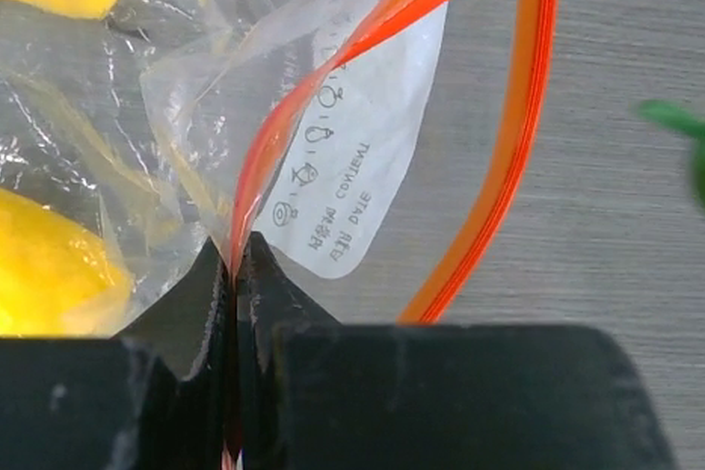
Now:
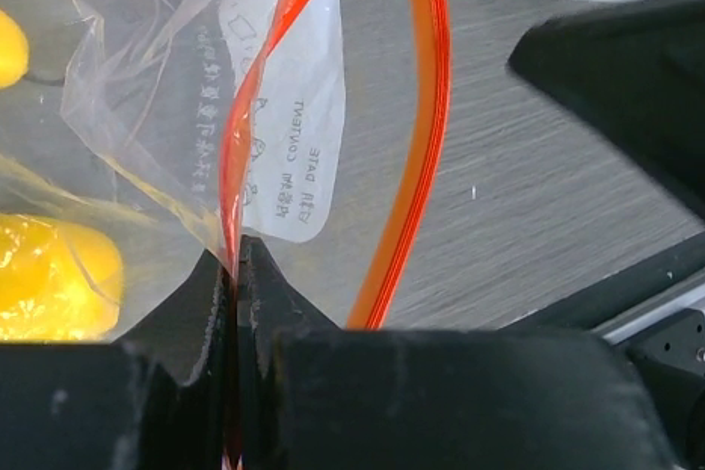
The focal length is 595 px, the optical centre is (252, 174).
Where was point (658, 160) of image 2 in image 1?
moved
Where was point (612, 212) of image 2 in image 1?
out of view
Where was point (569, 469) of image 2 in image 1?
on the gripper
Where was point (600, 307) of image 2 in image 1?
out of view
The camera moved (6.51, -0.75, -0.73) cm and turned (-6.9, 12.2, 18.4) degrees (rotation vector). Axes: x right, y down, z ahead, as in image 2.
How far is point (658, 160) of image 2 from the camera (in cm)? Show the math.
Same point in image 1: it moved, so can't triangulate
Estimated depth ≈ 13.8 cm
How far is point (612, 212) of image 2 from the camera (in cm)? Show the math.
Same point in image 1: out of view, so can't triangulate
Estimated depth ≈ 43.8 cm
